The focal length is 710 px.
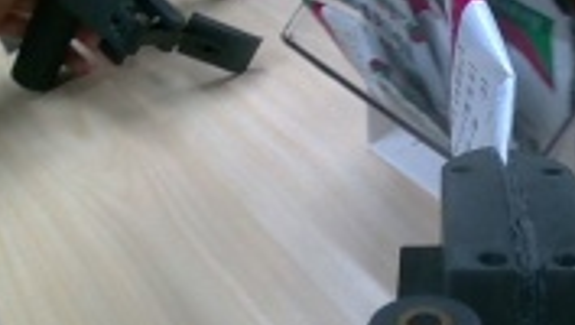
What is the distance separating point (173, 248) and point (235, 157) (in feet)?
0.183

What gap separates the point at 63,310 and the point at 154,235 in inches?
1.82

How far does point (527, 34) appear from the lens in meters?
0.188

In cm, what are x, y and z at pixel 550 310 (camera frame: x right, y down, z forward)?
(2.9, 1.7, 7.5)

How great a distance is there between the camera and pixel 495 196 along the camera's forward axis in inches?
3.62

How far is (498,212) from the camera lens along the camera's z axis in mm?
87

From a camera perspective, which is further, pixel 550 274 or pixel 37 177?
pixel 37 177

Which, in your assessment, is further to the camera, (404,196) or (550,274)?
(404,196)

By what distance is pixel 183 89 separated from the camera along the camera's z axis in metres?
0.413

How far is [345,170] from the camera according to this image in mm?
319

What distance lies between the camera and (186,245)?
0.318 metres

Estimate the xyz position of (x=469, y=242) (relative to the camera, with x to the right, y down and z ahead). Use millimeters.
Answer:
(21, 9, 81)

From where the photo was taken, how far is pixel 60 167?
1.288 feet

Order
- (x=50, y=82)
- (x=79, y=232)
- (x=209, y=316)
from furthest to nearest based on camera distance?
(x=50, y=82), (x=79, y=232), (x=209, y=316)

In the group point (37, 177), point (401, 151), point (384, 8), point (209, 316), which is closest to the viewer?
point (384, 8)

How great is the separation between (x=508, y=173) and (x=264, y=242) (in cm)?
20.7

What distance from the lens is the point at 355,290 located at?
0.881ft

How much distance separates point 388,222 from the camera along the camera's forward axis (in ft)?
0.944

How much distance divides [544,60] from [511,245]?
12.1 cm

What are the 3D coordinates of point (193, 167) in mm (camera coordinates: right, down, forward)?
(-43, 2, 357)

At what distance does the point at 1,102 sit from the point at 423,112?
33.2 cm

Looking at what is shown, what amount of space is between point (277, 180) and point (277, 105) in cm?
5.7
